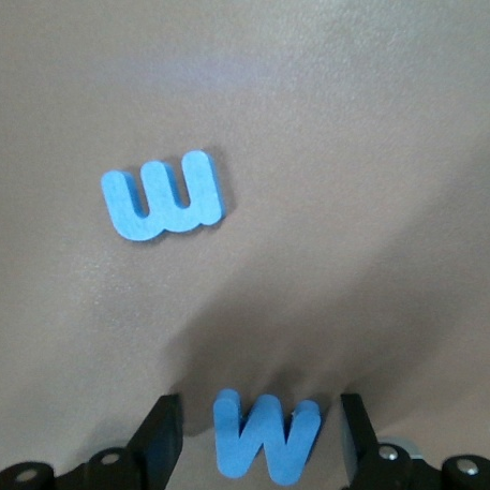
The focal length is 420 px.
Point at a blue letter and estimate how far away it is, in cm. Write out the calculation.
Pixel: (240, 440)
Edge pixels: (215, 431), (312, 445)
Size in the image = √((312 - 215)² + (445 - 431)²) = 98 px
Actual size ≈ 3.5 cm
Depth = focal length × actual size / size in the image = 420 × 3.5 / 98 = 15.0 cm
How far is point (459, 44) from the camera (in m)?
0.130
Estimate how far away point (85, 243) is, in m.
0.145
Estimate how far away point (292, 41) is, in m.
0.131
